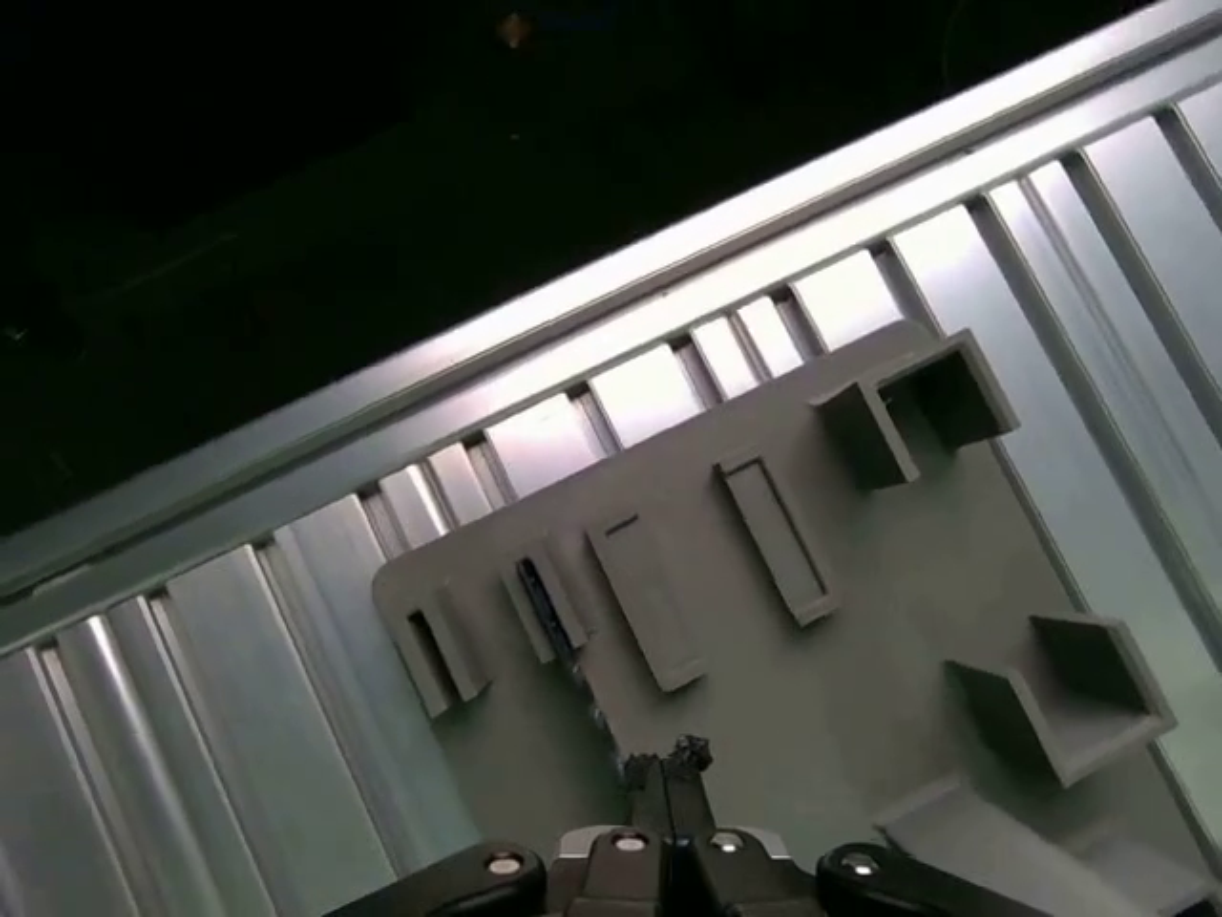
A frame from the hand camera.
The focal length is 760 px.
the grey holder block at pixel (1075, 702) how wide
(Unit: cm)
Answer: 5
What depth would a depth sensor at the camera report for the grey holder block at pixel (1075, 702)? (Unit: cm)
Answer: 23
